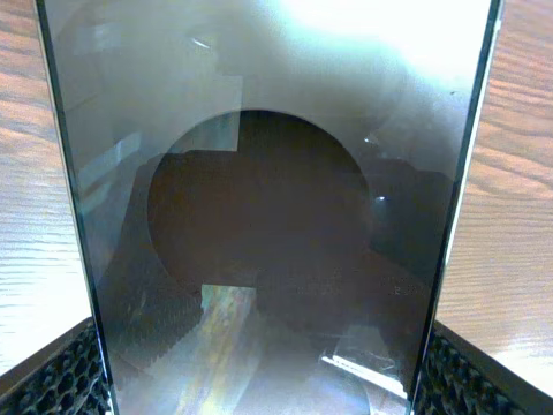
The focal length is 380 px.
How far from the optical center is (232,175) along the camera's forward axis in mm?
72

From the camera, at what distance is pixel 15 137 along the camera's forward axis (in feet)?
0.594

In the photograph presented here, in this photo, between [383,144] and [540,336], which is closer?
[383,144]

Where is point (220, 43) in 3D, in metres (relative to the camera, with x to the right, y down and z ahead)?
(-0.010, -0.028, 0.063)

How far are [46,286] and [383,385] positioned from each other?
0.180m

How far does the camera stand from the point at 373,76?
6.5 centimetres

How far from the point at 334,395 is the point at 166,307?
0.151ft

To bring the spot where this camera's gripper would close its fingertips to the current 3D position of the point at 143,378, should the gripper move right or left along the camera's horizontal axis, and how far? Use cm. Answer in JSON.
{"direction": "left", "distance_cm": 3.0}

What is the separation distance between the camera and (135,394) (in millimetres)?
90

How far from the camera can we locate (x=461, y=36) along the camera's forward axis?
63 mm

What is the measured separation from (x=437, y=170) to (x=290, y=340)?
0.159ft

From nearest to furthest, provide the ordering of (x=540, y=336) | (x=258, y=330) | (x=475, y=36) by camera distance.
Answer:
(x=475, y=36)
(x=258, y=330)
(x=540, y=336)

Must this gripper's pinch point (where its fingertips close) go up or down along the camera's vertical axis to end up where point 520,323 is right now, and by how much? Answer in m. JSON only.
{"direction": "down", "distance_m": 0.076}

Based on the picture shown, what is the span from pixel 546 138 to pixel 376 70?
0.351 metres

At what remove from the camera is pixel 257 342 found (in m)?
0.086

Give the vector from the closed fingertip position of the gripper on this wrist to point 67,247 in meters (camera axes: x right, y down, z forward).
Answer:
(-0.108, -0.013, 0.100)

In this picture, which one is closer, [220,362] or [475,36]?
[475,36]

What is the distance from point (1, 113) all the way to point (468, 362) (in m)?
0.214

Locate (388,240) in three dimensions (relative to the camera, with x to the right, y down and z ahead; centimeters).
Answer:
(2.3, 0.7, 7.6)

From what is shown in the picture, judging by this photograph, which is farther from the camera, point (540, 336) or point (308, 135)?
point (540, 336)

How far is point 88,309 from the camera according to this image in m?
0.202

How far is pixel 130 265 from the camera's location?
78 millimetres

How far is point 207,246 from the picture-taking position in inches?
3.04

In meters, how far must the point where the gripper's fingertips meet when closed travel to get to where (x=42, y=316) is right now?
0.159

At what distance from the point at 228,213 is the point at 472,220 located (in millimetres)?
293

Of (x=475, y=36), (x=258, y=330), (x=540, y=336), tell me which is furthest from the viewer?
(x=540, y=336)

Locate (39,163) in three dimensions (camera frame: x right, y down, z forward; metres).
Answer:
(-0.120, -0.022, 0.186)
